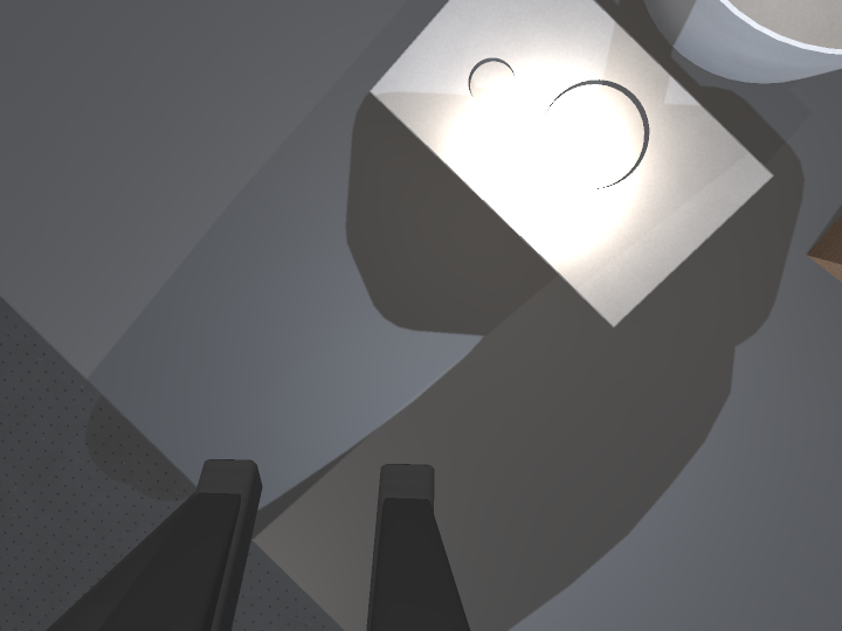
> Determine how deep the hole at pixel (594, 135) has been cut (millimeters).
12
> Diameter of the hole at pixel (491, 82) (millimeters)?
15
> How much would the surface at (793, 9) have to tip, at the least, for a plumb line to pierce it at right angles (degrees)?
0
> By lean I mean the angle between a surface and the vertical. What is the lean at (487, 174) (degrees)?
90
